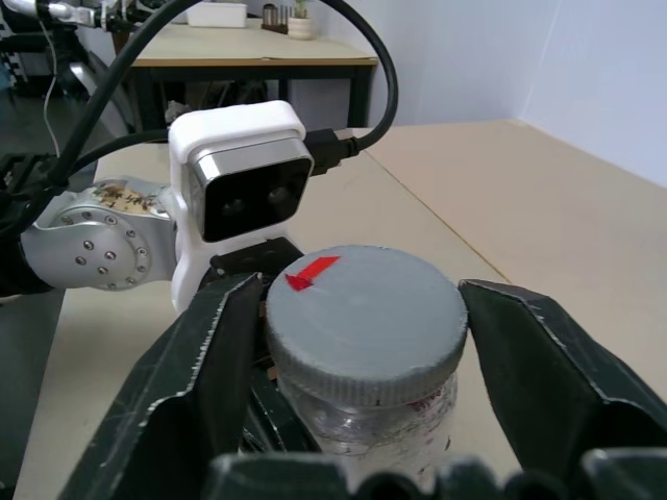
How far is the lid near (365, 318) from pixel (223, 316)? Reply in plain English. A straight line from the lid near (365, 318) to pixel (223, 316) would be 34 mm long.
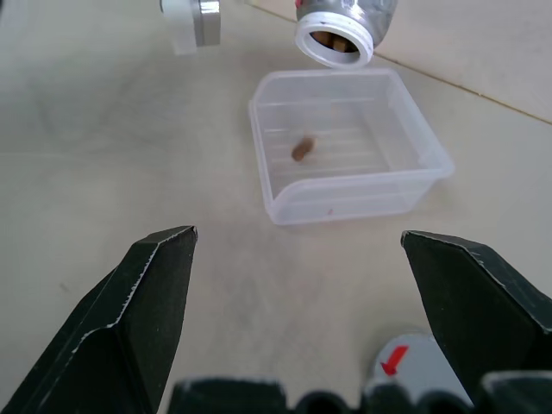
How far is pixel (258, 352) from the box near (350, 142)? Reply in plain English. A straight line from pixel (258, 352) to the box near (350, 142) would be 175 mm long.
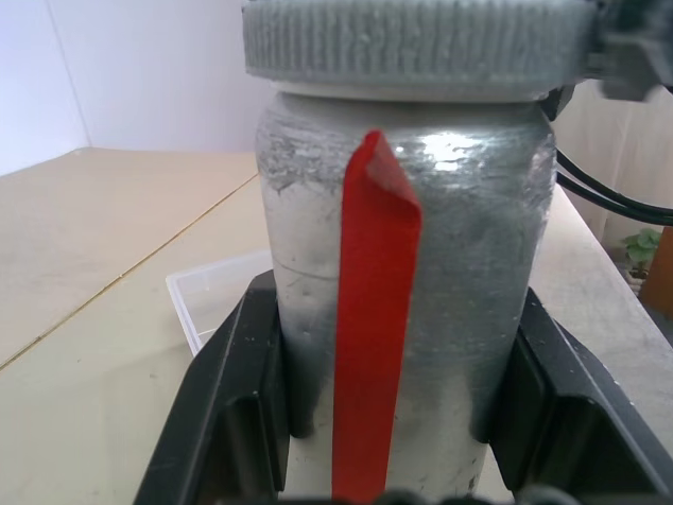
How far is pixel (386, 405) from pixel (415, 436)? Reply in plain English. A straight line from pixel (386, 405) to pixel (415, 436) would be 10 mm long.
